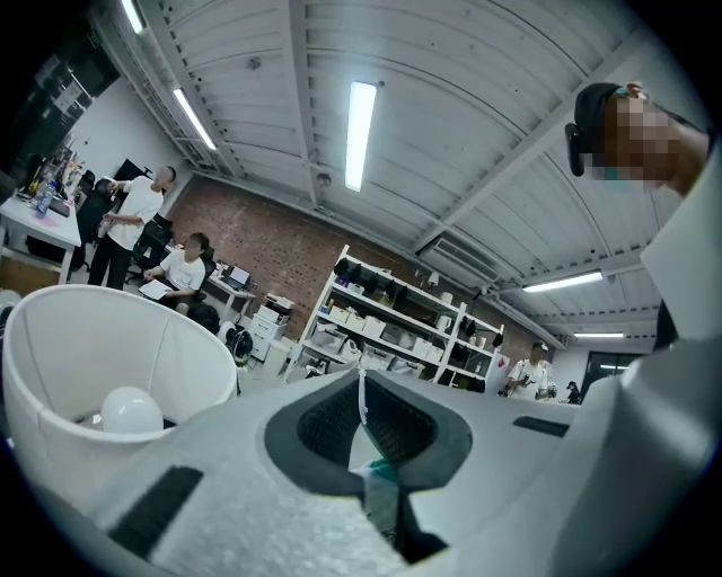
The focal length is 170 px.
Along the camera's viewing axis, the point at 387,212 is 267.6 cm out.
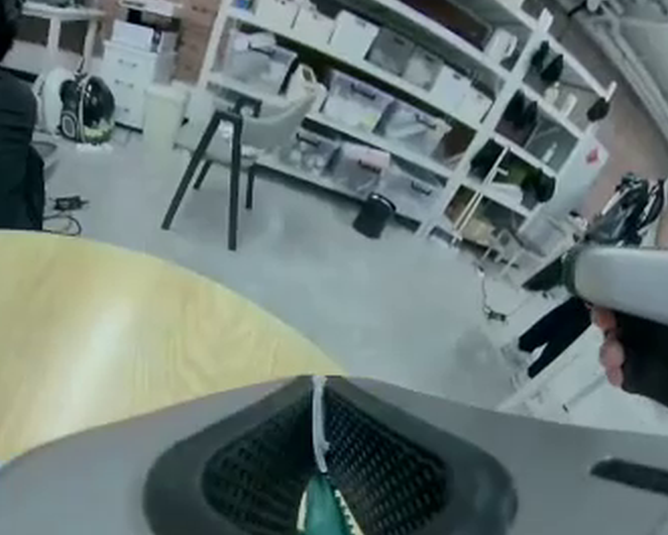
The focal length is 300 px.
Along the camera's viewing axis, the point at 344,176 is 209.8 cm out.
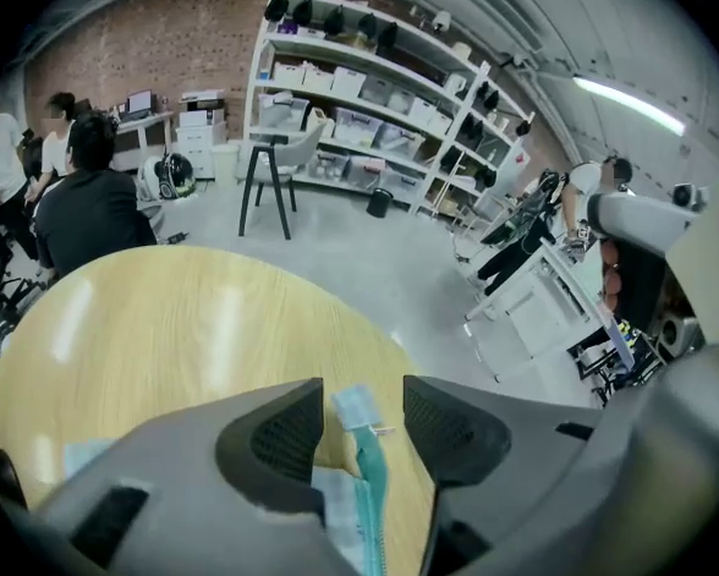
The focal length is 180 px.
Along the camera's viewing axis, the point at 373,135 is 145.9 cm out.
